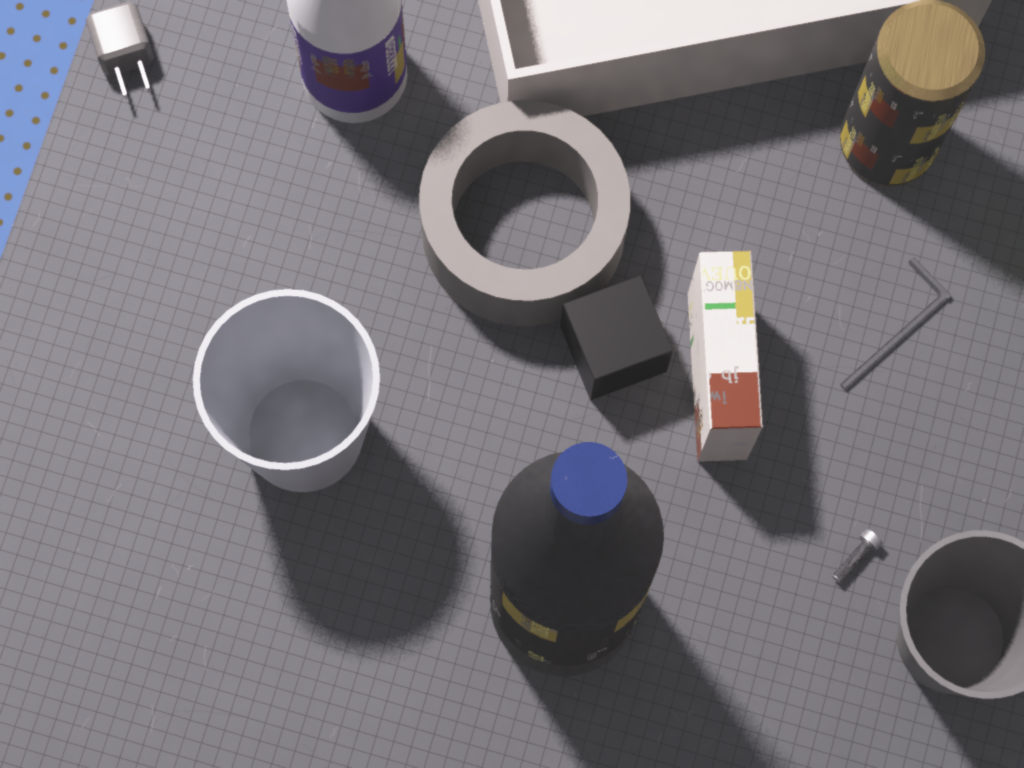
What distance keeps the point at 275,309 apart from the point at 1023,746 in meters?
0.439

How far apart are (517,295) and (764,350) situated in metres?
0.141

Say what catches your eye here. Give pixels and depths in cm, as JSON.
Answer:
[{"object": "bottle", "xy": [572, 559], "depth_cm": 100.6}, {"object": "bolt", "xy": [858, 554], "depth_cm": 123.2}]

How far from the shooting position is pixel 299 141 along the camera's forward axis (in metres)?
1.294

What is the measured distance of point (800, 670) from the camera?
1.225 meters

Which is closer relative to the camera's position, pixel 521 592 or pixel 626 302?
pixel 521 592

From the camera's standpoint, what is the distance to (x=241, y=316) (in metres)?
1.157

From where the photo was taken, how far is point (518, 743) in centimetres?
121.4

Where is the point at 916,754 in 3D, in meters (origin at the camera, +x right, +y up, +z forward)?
(0.206, -0.188, 1.215)

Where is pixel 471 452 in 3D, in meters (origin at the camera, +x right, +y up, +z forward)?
(-0.021, -0.036, 1.252)

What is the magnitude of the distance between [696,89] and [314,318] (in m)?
0.264

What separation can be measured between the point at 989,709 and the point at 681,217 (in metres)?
0.305

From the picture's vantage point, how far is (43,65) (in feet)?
7.092

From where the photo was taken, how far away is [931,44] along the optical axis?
1168 mm

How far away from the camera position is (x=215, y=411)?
3.830 ft

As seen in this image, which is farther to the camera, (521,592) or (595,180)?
(595,180)

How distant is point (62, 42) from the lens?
85.34 inches

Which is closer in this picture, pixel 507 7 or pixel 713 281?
pixel 713 281
